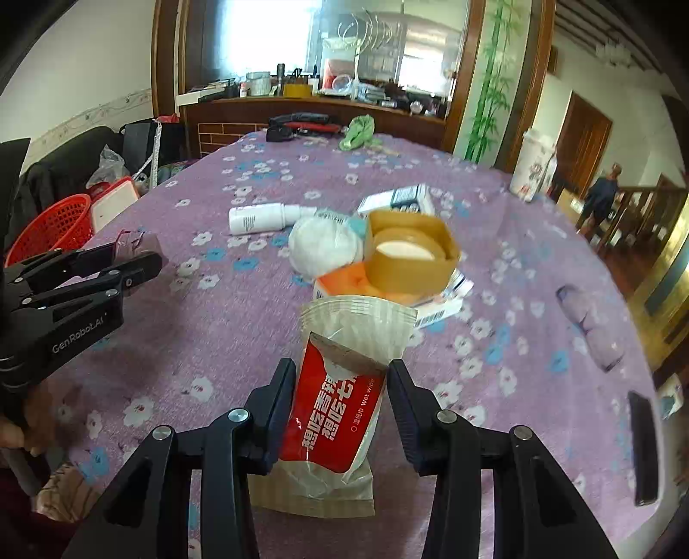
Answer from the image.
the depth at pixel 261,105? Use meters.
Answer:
0.782 meters.
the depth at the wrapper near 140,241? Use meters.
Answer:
0.146 meters.
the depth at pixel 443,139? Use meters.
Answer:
0.748 meters.
